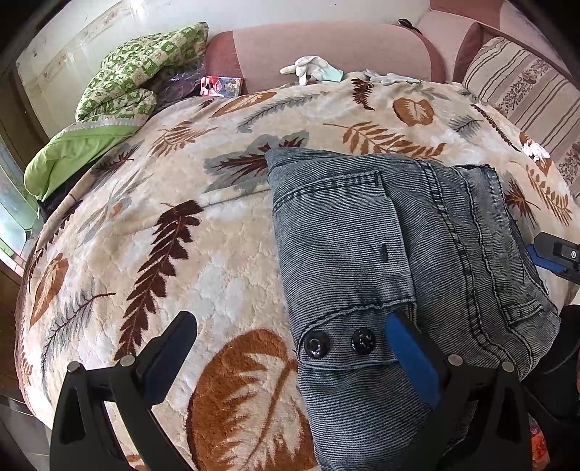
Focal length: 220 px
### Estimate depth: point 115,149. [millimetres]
373 millimetres

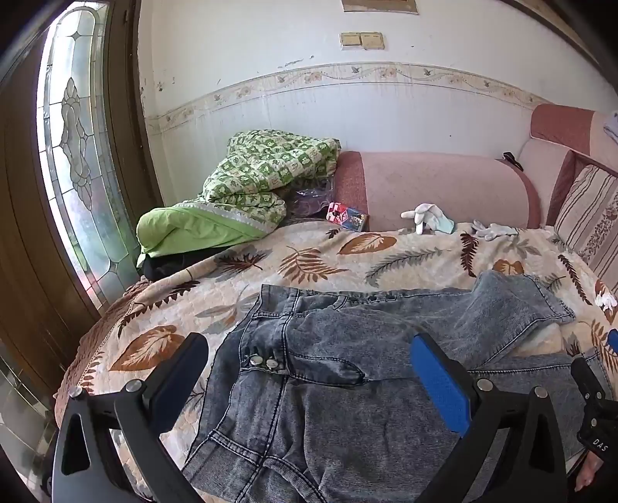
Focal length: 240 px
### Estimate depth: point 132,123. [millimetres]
721 millimetres

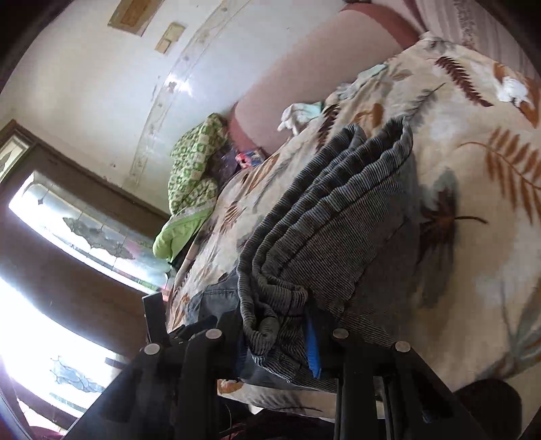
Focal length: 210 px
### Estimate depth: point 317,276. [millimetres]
130 millimetres

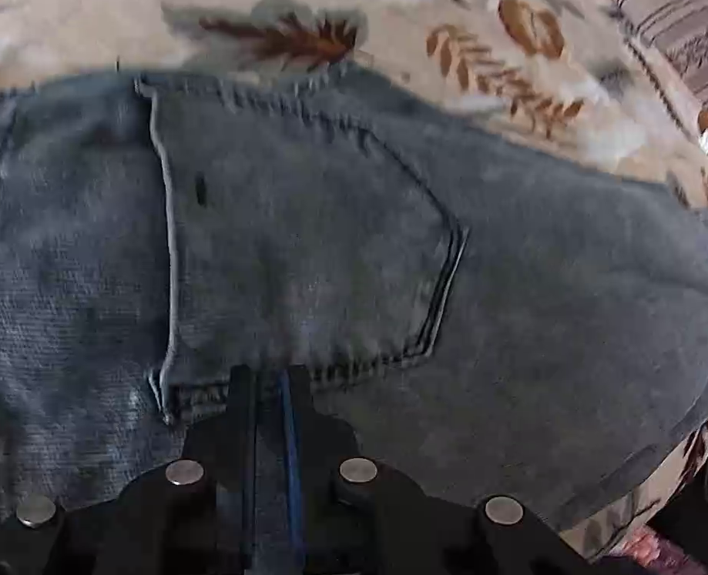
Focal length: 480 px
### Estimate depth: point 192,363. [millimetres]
116 millimetres

